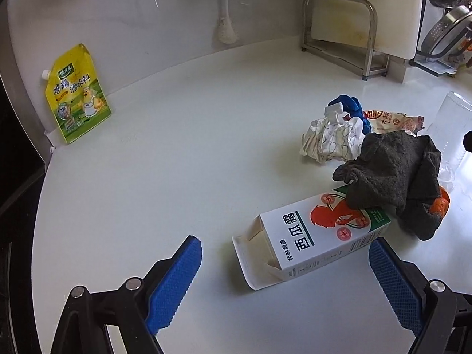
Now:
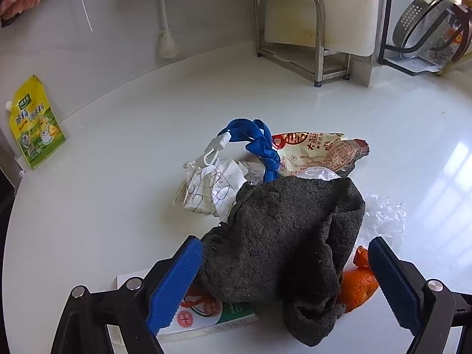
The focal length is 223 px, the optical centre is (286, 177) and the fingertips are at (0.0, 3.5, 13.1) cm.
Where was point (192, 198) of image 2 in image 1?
[329, 144]
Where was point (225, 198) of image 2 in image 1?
[353, 145]
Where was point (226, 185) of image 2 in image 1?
[354, 135]
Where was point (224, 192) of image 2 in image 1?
[352, 140]
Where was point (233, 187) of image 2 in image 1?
[357, 138]
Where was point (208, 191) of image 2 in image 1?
[341, 139]
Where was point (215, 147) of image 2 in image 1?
[336, 111]
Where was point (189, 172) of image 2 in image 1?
[318, 128]
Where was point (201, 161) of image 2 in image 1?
[331, 118]
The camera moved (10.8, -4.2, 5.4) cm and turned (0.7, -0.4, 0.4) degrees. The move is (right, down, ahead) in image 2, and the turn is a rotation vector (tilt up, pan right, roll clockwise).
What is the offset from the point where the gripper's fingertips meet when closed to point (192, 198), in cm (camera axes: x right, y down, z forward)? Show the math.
Match in image 1: (329, 144)
Lens distortion: small
Without the rotation = (329, 144) rotated by (-0.7, 0.4, -0.4) degrees = (330, 146)
Shift in x = 330 − 192 = 138 px
Pixels from centre = 330 − 286 = 44 px
Depth = (focal length × move right − pixels from centre × move ahead) ÷ shift = (223 × 10.8 − 44 × 5.4) ÷ 138 = (2408.4 − 237.6) ÷ 138 = 2170.8 ÷ 138 = 15.7 cm
Right of the camera ≈ -7.0 cm
Down from the camera ≈ 1.6 cm
Offset = (right, down, depth) − fingertips = (-7.0, 1.6, 15.7) − (0.0, 3.5, 13.1) = (-7.0, -1.9, 2.6) cm
Between the fingers? no
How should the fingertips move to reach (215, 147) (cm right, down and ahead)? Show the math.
Match in image 1: (336, 111)
Lens distortion: small
Without the rotation = (336, 111) rotated by (-0.7, 0.4, -0.4) degrees = (337, 113)
Shift in x = 337 − 215 = 122 px
Pixels from centre = 337 − 286 = 51 px
Depth = (focal length × move right − pixels from centre × move ahead) ÷ shift = (223 × 10.8 − 51 × 5.4) ÷ 122 = (2408.4 − 275.4) ÷ 122 = 2133 ÷ 122 = 17.5 cm
Right of the camera = (x − centre x) × depth ÷ focal length = (215 − 286) × 17.5 ÷ 223 = -5.6 cm
Down from the camera = (y − centre y) × depth ÷ focal length = (147 − 177) × 17.5 ÷ 223 = -2.4 cm
Offset = (right, down, depth) − fingertips = (-5.6, -2.4, 17.5) − (0.0, 3.5, 13.1) = (-5.6, -5.9, 4.4) cm
Between the fingers? no
